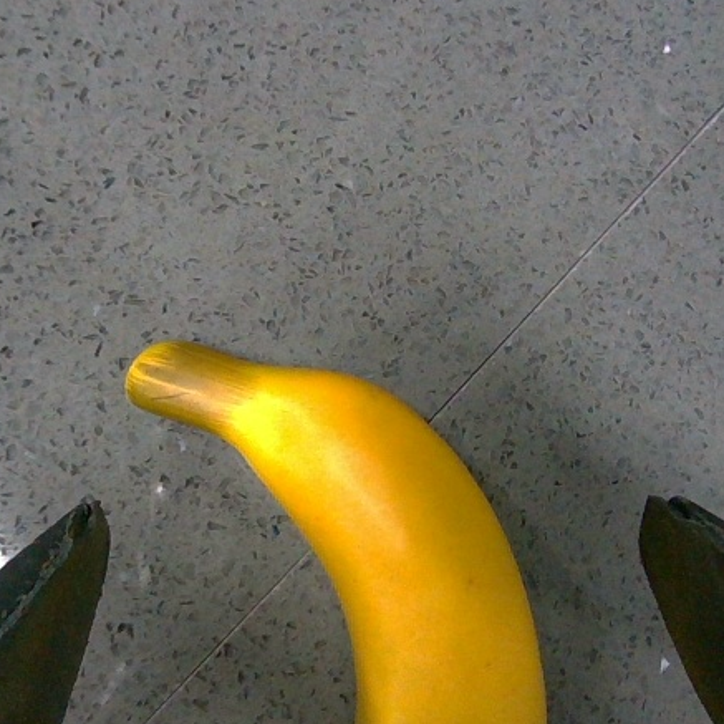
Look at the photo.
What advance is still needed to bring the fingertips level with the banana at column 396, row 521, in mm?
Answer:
23 millimetres.
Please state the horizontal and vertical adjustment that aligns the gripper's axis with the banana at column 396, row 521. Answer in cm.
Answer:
Right: 1.1 centimetres, down: 2.3 centimetres.
